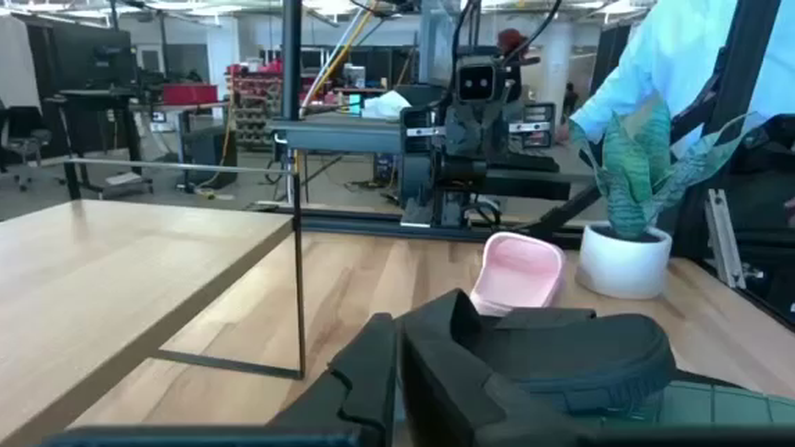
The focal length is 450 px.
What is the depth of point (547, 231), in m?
0.72
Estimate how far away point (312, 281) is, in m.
0.57
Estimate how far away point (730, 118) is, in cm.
60.4
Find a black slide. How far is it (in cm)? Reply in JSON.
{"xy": [591, 361], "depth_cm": 26.1}
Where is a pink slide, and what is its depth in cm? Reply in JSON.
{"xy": [523, 263], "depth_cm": 48.7}
